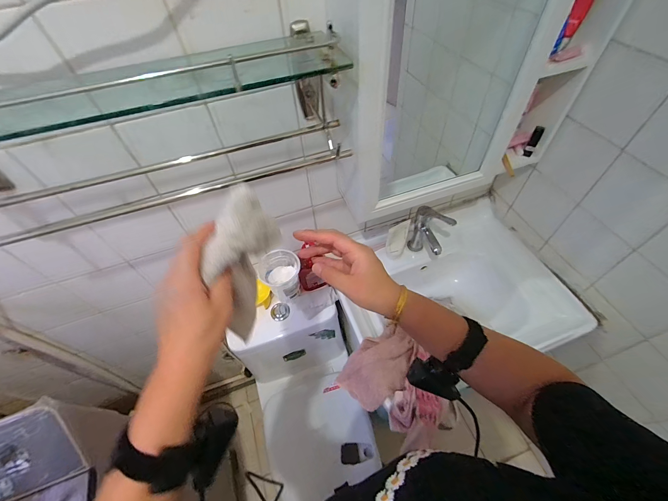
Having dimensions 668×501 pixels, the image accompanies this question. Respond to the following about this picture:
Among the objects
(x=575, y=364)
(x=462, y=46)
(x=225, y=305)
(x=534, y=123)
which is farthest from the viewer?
(x=462, y=46)

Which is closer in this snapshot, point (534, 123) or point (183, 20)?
point (183, 20)

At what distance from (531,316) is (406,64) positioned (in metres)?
1.154

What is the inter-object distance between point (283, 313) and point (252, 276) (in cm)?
56.1

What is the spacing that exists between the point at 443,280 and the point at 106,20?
40.04 inches

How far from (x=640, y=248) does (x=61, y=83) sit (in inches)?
42.95

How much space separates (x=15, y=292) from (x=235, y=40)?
739mm

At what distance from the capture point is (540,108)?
73.1 centimetres

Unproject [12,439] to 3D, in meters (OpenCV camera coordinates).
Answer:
(-0.526, 0.309, 0.483)

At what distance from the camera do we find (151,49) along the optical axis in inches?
17.06

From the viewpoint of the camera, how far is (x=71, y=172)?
1.720ft

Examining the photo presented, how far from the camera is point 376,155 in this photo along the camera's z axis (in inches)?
21.76

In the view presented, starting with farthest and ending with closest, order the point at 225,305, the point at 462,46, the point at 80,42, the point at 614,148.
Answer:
the point at 462,46 > the point at 614,148 > the point at 80,42 > the point at 225,305

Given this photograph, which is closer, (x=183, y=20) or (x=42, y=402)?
(x=183, y=20)

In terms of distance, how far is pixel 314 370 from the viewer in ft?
3.426

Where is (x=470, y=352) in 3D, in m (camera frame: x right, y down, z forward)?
(0.169, 0.126, 0.366)

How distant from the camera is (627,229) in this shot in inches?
25.63

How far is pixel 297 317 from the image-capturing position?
886 millimetres

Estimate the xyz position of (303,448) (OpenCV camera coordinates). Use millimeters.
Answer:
(-99, 638, 952)

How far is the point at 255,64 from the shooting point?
1.656 ft

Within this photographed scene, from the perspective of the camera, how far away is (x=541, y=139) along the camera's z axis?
0.768m

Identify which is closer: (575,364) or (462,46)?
(575,364)

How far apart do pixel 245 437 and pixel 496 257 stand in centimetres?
134.3
